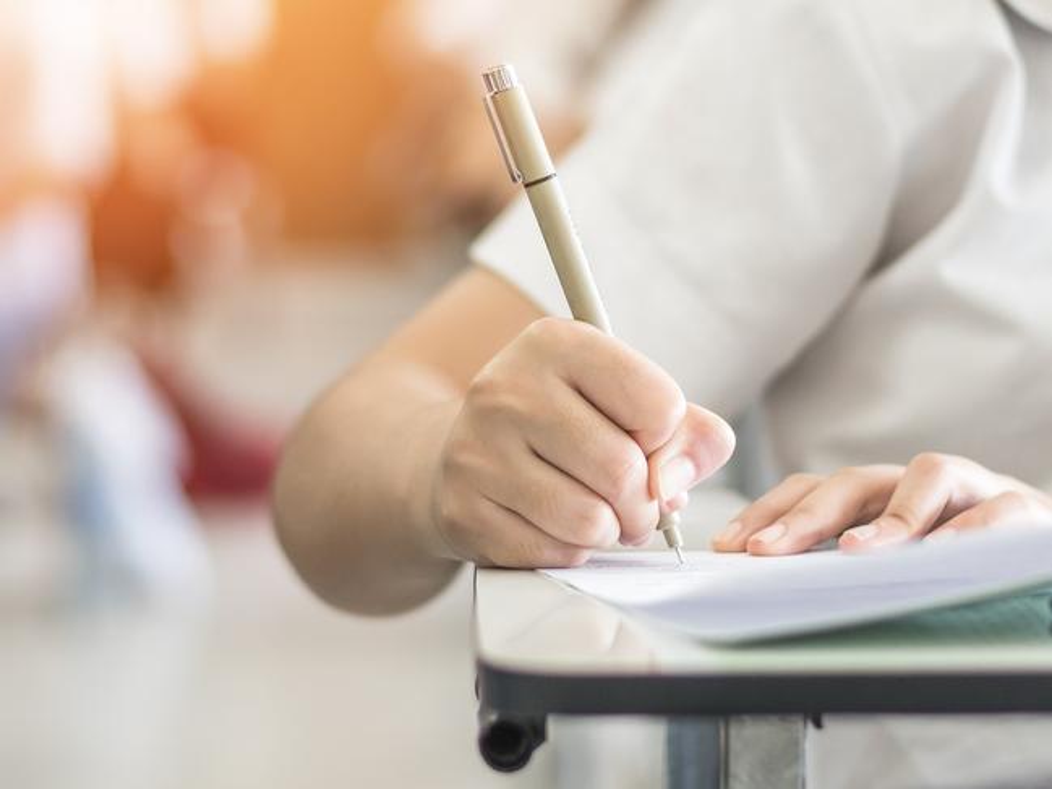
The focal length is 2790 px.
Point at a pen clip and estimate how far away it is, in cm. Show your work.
Pixel: (501, 140)
Edges: (485, 96), (517, 182)
Apparent size = sqrt((517 - 485)**2 + (182 - 96)**2) = 92 px
Actual size ~ 2.4 cm
Depth = focal length * actual size / apparent size = 2790 * 2.4 / 92 = 72.8 cm
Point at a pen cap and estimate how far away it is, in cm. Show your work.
Pixel: (517, 123)
Edges: (495, 67), (538, 177)
Apparent size = sqrt((538 - 495)**2 + (177 - 67)**2) = 118 px
Actual size ~ 3.1 cm
Depth = focal length * actual size / apparent size = 2790 * 3.1 / 118 = 73.3 cm
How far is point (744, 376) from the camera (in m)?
0.920
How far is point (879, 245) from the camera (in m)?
0.933
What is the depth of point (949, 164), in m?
0.917
